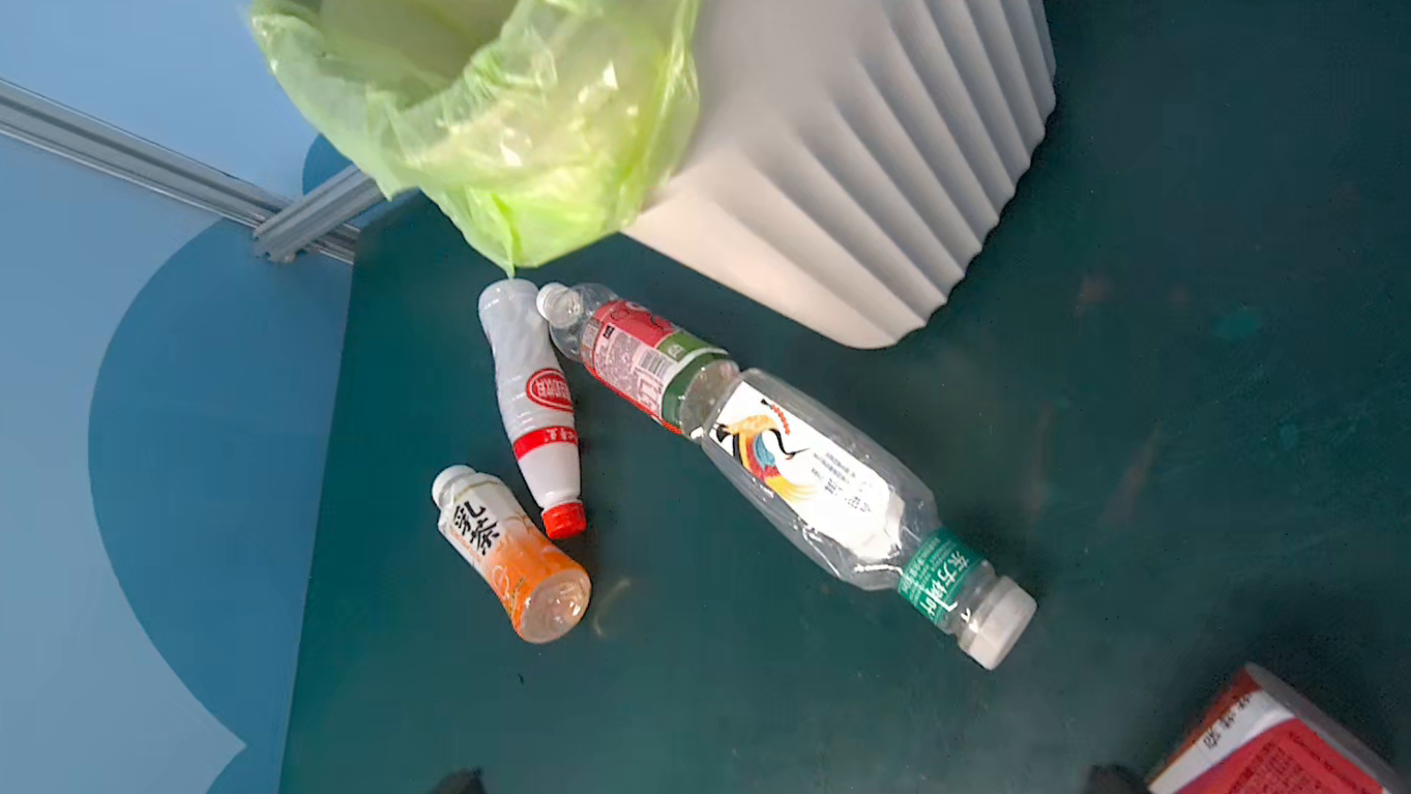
Should a gripper that must stay clear of the red label at x=548, y=391 avoid moving left from the tall bottle at x=823, y=481, as seen by the camera?
Answer: Yes.
If the rule is 'grab the tall bottle at x=823, y=481 unless it is farther from the camera than the red label at x=548, y=391', should the tall bottle at x=823, y=481 be grabbed?
Answer: Yes.
If the wrist rolled 180 degrees so the camera is upside down, would the tall bottle at x=823, y=481 show up to the right or left of the red label at x=548, y=391?
Answer: Left.
